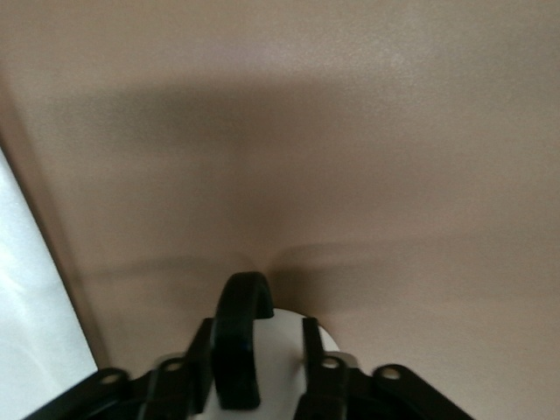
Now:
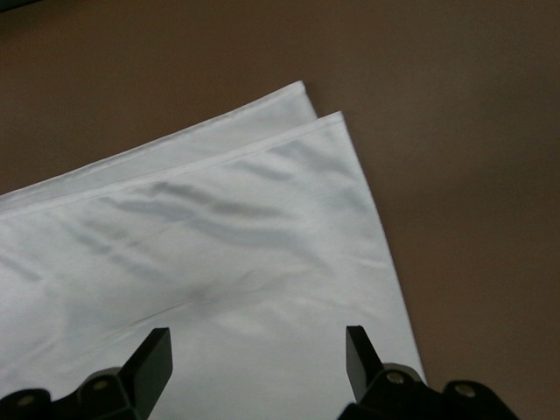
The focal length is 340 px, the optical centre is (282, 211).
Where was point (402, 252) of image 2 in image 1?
[84, 274]
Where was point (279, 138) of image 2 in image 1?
out of view
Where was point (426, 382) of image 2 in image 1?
on the gripper
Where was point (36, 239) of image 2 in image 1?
out of view
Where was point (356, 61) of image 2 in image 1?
out of view
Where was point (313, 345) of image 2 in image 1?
out of view
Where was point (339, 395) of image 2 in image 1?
out of view
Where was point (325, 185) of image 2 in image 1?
out of view
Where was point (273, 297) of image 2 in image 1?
out of view
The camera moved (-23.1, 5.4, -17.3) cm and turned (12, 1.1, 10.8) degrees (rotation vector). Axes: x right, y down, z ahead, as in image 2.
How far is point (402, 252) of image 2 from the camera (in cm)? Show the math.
In image 1: (84, 274)
Lens distortion: small
With the camera's turn undone = (84, 274) rotated by (-12, -1.1, -10.8) degrees = (83, 394)
Parallax in x = 83 − 402 = -319 px
Pixels from centre = 83 − 282 = -199 px
Depth = (focal length × move right − pixels from centre × move ahead) ÷ parallax = (340 × (-23.1) − (-199) × (-17.3)) ÷ (-319) = (-7854 − 3442.7) ÷ (-319) = -11296.7 ÷ (-319) = 35.4 cm
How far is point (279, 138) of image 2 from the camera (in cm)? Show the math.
In image 1: out of view, so can't triangulate
Depth ≈ 33.4 cm
